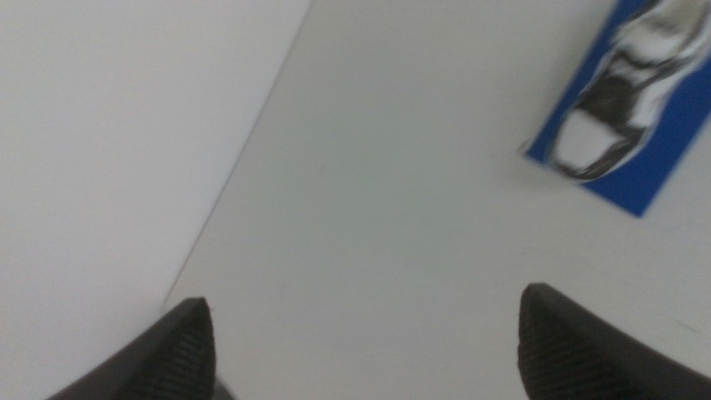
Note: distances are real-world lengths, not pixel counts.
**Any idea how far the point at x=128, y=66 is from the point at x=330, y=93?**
approximately 20.1 cm

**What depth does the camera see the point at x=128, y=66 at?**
approximately 45.9 cm

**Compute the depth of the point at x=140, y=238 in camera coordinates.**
approximately 57.1 cm

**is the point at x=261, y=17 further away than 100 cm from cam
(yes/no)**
no

